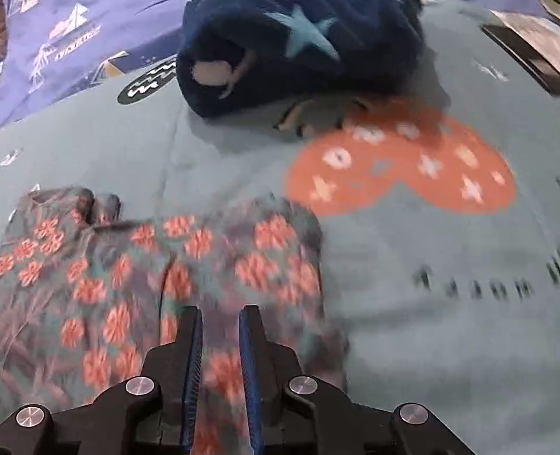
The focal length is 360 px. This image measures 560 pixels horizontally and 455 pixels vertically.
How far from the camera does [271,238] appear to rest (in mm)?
178

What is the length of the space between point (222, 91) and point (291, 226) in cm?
15.3

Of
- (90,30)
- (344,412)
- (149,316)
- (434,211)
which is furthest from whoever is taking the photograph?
(90,30)

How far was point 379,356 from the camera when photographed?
0.149 meters

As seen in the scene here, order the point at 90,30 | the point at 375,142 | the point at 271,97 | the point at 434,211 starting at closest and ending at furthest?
the point at 434,211, the point at 375,142, the point at 271,97, the point at 90,30

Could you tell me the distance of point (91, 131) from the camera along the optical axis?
34.7cm

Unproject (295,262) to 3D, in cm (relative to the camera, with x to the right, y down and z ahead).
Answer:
(0.7, 1.6, 16.7)

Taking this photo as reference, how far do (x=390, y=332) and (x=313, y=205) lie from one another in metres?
0.087

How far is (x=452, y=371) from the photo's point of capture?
0.138 metres

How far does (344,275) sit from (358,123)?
124mm

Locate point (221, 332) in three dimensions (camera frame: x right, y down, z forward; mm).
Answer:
(-24, 44, 147)

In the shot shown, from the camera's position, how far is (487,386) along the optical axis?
0.426ft

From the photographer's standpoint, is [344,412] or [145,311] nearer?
[344,412]

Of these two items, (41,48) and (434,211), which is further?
(41,48)

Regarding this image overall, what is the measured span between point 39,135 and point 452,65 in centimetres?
50.4

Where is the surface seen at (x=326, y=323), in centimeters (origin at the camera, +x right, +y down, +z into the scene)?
(2.1, 4.2, 15.3)

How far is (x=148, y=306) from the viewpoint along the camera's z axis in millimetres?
155

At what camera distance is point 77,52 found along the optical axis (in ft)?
2.231

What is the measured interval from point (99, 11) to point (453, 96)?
0.875m

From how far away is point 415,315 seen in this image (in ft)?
0.517

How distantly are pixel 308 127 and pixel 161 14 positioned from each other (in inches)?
22.73

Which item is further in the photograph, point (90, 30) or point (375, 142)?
point (90, 30)

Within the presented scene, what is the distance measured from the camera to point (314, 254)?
0.575 ft
